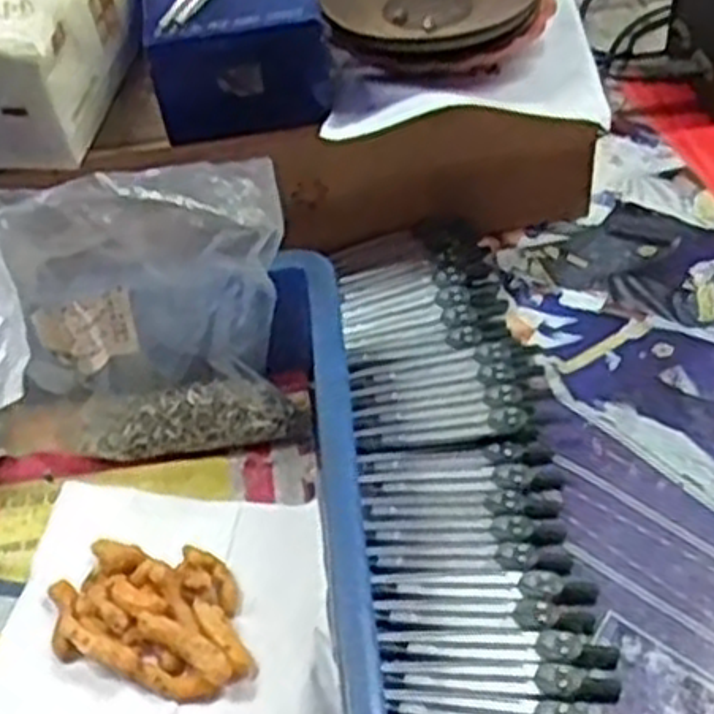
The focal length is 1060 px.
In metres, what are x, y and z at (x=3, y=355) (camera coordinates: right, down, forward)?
(-0.117, -0.001, 0.352)

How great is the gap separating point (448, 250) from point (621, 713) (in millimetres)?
270

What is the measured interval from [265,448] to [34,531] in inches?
4.62

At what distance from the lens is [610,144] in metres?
0.685

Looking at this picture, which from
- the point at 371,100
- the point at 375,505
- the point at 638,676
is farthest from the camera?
the point at 371,100

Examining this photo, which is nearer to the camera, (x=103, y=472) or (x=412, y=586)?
(x=412, y=586)

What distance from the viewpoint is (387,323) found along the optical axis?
0.580 meters

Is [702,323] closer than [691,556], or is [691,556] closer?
[691,556]

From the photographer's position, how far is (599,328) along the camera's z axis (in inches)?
22.79

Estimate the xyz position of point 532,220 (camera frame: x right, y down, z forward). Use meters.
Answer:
(0.108, -0.084, 0.648)

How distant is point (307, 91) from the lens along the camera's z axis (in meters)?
0.544

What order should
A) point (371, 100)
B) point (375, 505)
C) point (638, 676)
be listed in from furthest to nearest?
point (371, 100) > point (375, 505) > point (638, 676)

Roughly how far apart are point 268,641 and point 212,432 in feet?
0.384

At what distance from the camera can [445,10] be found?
56.7 centimetres

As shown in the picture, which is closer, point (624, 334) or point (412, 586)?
point (412, 586)

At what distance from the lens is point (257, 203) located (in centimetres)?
49.7

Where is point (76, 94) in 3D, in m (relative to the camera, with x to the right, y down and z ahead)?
(-0.143, -0.134, 0.539)

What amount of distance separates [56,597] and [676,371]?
0.326 metres

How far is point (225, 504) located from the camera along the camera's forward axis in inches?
19.98

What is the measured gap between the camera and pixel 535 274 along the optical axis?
61.0cm

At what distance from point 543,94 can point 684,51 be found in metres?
0.195

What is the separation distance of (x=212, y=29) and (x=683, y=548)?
332 millimetres

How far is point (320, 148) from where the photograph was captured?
0.564m
